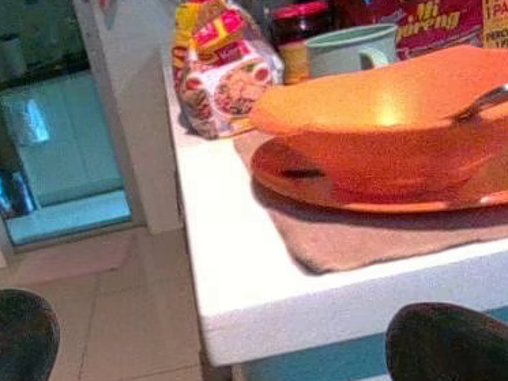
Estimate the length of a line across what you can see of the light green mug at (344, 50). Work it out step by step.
Physical size ≈ 7.5 cm
Edge pixels: (306, 57), (395, 41)
Size in the image = √((395 − 306)² + (57 − 41)²) = 90 px
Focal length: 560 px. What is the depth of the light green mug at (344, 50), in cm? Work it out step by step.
Distance = focal length × physical size / size in the image = 560 × 7.5 / 90 = 46.7 cm
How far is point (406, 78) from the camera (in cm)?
40.9
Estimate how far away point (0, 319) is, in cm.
8.4
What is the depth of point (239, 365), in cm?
31.2
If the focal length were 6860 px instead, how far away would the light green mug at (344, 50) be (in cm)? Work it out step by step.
Distance = focal length × physical size / size in the image = 6860 × 7.5 / 90 = 571.7 cm
